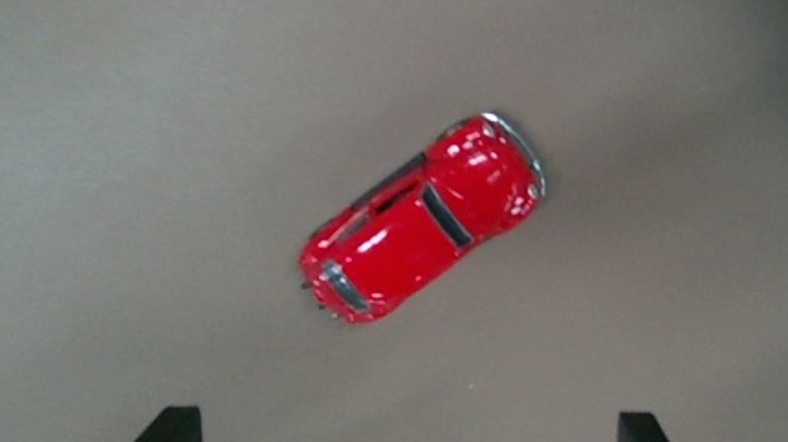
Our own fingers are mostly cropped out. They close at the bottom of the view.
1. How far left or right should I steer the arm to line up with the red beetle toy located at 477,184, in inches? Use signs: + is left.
-0.7
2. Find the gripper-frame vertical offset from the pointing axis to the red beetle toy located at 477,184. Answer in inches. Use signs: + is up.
1.6
